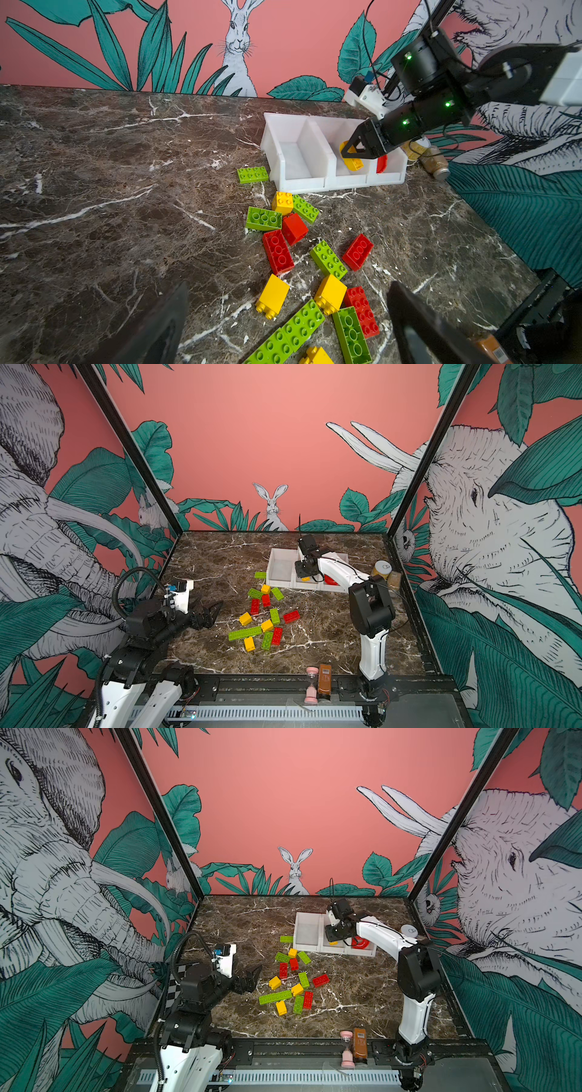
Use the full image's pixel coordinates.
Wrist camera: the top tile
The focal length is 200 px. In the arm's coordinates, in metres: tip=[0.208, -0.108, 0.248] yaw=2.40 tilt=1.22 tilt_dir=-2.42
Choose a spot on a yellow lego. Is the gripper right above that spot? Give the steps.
Yellow lego: pixel (352, 162)
Going straight down, the gripper lands at: (228, 347)
Offset right in the picture ≈ 0.208 m
Offset up in the picture ≈ 0.295 m
Picture right, in the arm's axes = (cos(yaw), sin(yaw)) = (cos(2.40), sin(2.40)) = (-0.737, 0.675)
Picture up, in the arm's axes = (-sin(yaw), cos(yaw)) = (-0.675, -0.737)
Move = offset right × picture right + offset up × picture up = 0.208 × (-0.737, 0.675) + 0.295 × (-0.675, -0.737) = (-0.352, -0.077) m
Target = tip + move = (0.208, -0.108) + (-0.352, -0.077) = (-0.144, -0.185) m
Length of the move = √((-0.352)² + (-0.077)²) = 0.360 m
Lined up (within 0.02 m)? 0.360 ≥ 0.02, so no
